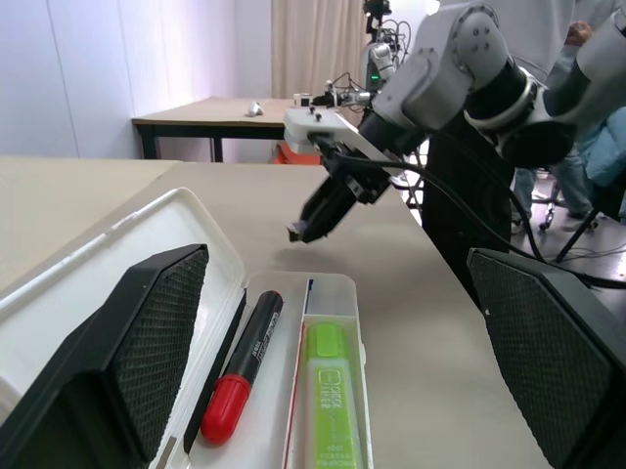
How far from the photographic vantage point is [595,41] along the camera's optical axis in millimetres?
304

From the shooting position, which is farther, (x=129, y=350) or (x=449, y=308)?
(x=449, y=308)

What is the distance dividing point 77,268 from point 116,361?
15.3 cm

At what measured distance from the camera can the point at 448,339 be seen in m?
0.27

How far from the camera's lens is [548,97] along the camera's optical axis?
333 millimetres

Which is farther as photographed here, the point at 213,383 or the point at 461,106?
the point at 461,106

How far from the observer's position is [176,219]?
0.26 meters

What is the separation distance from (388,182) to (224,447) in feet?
0.78

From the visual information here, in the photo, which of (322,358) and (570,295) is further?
(322,358)

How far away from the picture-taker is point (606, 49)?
0.29m

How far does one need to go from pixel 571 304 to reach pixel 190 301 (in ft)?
0.25

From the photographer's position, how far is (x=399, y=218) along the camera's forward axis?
481 millimetres

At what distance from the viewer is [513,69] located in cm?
32.3

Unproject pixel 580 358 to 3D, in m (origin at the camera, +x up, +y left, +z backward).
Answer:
(-0.020, -0.043, -0.061)

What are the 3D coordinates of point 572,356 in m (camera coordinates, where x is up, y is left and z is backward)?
(-0.020, -0.042, -0.062)

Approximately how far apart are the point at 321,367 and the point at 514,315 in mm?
146

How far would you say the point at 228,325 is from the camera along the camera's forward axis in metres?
0.26

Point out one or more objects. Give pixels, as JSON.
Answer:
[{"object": "person", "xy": [611, 147]}]
